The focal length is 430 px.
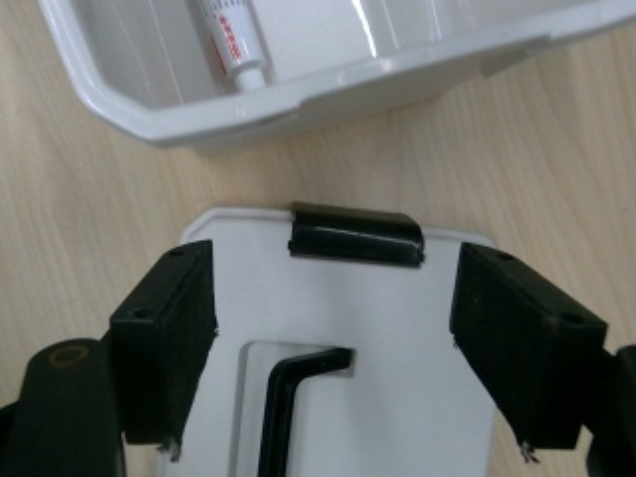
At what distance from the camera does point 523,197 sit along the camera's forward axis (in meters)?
0.27

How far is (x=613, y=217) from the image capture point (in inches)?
10.99

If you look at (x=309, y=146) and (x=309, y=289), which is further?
(x=309, y=146)

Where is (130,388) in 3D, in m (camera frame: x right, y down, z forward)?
(-0.031, 0.025, 0.069)

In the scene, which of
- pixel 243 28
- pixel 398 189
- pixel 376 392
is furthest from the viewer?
pixel 398 189

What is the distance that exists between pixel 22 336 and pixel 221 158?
0.14 metres

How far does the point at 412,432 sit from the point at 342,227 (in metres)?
0.12

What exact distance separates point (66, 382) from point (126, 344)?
1.1 centimetres

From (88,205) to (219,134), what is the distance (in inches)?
6.05

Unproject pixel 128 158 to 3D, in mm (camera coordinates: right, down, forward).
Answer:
(-101, -43, 224)

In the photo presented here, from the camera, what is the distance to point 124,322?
0.07 m

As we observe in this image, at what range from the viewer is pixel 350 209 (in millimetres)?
239

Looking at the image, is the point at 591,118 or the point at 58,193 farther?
the point at 591,118

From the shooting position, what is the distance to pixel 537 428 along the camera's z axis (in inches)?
2.96

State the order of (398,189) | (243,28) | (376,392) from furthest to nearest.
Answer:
(398,189) > (376,392) > (243,28)

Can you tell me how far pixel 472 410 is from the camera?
9.74 inches

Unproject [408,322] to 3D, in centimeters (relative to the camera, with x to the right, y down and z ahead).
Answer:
(4.7, 4.5, 23.1)

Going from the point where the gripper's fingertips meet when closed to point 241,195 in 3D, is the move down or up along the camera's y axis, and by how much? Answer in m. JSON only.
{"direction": "up", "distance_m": 0.032}

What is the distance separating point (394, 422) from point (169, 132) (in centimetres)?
20.0

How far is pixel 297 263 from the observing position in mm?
216

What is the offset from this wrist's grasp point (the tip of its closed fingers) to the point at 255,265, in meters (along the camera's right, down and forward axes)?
(-0.033, 0.005, 0.100)

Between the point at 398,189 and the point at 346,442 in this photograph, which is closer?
the point at 346,442

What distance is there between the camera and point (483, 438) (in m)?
0.25

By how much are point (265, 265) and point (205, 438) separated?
3.73 inches

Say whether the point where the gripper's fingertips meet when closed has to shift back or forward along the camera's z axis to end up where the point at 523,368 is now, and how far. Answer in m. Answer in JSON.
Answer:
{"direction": "back", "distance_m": 0.035}

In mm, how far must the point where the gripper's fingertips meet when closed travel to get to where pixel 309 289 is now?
107

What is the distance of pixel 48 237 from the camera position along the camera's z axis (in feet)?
0.72
